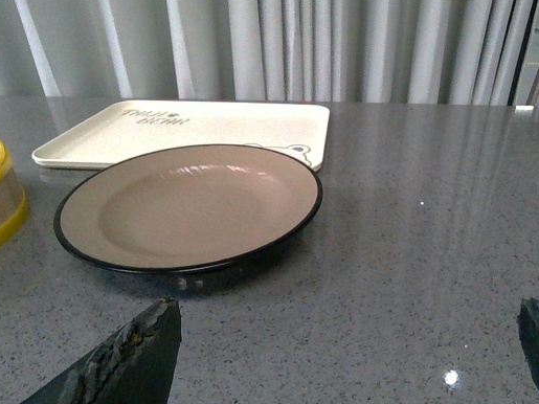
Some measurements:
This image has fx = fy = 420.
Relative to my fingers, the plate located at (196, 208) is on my left.
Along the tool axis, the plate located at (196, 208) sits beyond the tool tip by 0.270 meters.
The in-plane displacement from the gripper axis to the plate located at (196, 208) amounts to 0.114 meters to the left and 0.122 meters down.
